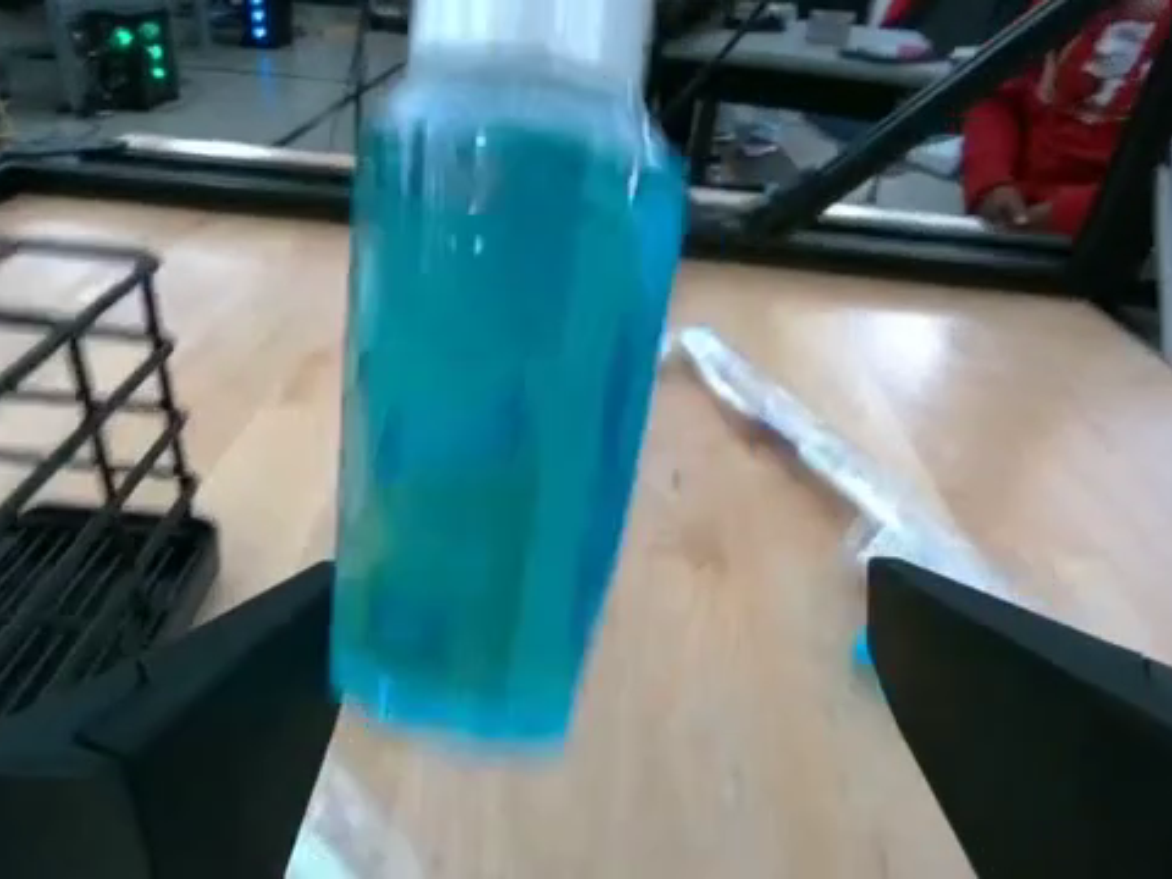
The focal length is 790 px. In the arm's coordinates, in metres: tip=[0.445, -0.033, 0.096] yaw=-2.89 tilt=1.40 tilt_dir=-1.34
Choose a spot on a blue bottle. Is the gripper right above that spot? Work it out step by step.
Blue bottle: pixel (501, 394)
Going straight down, the gripper lands: below the image
Error right in the image ≈ -0.016 m
Error up in the image ≈ -0.018 m (measured in the arm's xy plane; from this camera angle, the point appears above the landing spot)
Image right, in the arm's axes = (cos(yaw), sin(yaw)) = (cos(-2.89), sin(-2.89)) = (-0.969, -0.249)
Image up, in the arm's axes = (-sin(yaw), cos(yaw)) = (0.249, -0.969)
Move = error right × image right + error up × image up = -0.016 × (-0.969, -0.249) + (-0.018) × (0.249, -0.969) = (0.011, 0.021) m
Goal = tip + move = (0.445, -0.033) + (0.011, 0.021) = (0.456, -0.012) m
Length of the move = √(0.011² + 0.021²) = 0.024 m
Lined up (within 0.02 m)? 0.024 ≥ 0.02, so no
